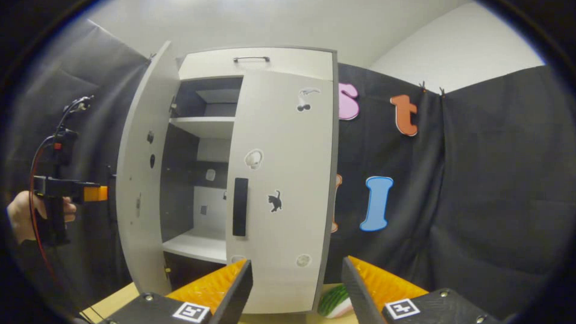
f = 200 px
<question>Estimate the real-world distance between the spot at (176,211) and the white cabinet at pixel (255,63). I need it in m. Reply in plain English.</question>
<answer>The spot at (176,211) and the white cabinet at pixel (255,63) are 0.622 m apart.</answer>
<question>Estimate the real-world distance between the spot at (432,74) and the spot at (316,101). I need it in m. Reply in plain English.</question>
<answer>The spot at (432,74) and the spot at (316,101) are 1.364 m apart.</answer>
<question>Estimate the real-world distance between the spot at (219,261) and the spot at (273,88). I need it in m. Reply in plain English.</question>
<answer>The spot at (219,261) and the spot at (273,88) are 0.582 m apart.</answer>
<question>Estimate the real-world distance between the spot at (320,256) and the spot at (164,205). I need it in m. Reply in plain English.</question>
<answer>The spot at (320,256) and the spot at (164,205) are 0.500 m apart.</answer>
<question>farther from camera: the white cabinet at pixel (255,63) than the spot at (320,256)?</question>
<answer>Yes</answer>
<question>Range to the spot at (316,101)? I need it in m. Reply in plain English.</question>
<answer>Looking through the camera, the spot at (316,101) is about 0.500 m away.</answer>
